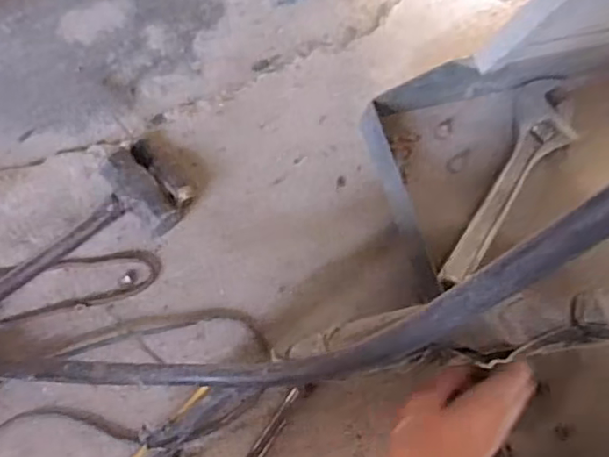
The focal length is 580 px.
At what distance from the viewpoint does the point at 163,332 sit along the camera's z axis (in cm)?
61.7

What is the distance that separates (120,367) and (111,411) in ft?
0.480

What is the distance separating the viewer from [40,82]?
0.733 meters

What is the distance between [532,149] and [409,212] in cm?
17.2

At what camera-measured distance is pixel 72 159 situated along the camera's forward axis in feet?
2.257

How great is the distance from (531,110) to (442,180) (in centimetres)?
13.3

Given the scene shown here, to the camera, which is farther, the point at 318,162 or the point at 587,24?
the point at 318,162

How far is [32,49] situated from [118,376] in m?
0.502

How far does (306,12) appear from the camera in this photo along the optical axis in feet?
2.761

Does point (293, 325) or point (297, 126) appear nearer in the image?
point (293, 325)

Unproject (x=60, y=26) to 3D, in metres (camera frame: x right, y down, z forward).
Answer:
(-0.325, -0.263, 0.767)

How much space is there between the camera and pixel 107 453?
0.558 meters

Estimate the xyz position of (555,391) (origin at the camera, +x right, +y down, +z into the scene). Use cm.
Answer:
(23.5, 16.1, 58.8)

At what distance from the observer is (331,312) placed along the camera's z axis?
2.191 ft

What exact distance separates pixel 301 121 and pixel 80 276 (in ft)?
1.106

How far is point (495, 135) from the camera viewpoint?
690 millimetres

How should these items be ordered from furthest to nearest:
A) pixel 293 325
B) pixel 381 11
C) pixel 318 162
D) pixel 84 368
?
1. pixel 381 11
2. pixel 318 162
3. pixel 293 325
4. pixel 84 368

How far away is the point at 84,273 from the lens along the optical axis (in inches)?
24.94

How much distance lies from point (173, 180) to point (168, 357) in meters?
0.207

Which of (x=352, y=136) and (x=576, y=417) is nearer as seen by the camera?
(x=576, y=417)

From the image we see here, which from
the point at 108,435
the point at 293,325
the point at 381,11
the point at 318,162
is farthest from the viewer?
the point at 381,11

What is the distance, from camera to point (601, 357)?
0.615 m

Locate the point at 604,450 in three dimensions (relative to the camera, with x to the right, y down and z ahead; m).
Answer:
(0.271, 0.209, 0.564)
